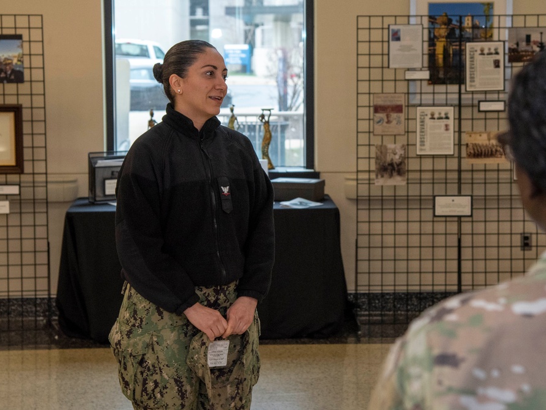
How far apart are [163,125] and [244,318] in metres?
0.59

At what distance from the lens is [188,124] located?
2052mm

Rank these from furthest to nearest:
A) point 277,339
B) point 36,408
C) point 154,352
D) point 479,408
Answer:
point 277,339 → point 36,408 → point 154,352 → point 479,408

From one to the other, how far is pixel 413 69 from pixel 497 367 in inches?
163

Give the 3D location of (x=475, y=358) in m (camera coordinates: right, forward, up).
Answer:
(0.19, 0.67, -0.14)

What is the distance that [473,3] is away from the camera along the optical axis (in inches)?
186

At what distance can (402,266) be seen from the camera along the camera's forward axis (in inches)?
194

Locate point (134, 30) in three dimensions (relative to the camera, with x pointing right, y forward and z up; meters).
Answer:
(-0.95, 5.01, 1.20)

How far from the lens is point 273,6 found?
5.05 metres

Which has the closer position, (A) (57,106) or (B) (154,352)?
(B) (154,352)

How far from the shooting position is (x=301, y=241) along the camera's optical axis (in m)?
4.26

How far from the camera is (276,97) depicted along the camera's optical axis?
5113 millimetres

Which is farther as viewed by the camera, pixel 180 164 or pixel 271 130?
pixel 271 130

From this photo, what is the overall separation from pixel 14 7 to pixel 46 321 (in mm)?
2052

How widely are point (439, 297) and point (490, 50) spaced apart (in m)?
1.66

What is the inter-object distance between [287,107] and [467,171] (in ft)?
4.31

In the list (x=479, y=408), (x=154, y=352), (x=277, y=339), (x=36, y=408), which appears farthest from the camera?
(x=277, y=339)

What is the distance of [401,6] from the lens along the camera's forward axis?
15.7 ft

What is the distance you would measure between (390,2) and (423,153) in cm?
105

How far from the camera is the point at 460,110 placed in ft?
15.2

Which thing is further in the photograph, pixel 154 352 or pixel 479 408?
pixel 154 352

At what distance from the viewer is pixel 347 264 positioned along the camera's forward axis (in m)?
4.94

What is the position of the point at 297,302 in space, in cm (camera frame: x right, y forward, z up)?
(15, 430, -58)
